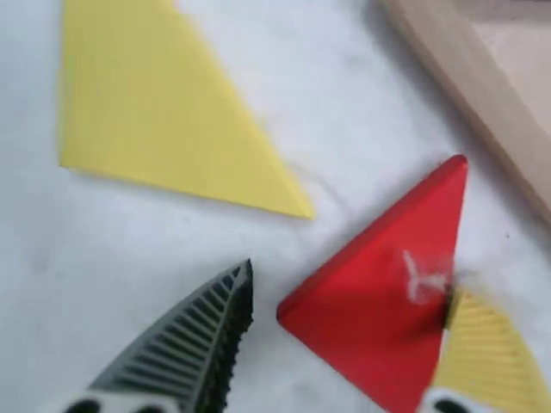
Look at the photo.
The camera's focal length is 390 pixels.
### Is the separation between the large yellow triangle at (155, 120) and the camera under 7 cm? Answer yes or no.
no

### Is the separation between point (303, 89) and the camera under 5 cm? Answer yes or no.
no

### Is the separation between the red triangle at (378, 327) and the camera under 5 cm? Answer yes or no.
no

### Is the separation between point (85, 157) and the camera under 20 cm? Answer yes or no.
yes

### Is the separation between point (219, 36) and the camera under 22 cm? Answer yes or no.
yes

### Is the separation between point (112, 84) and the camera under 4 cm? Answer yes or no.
no

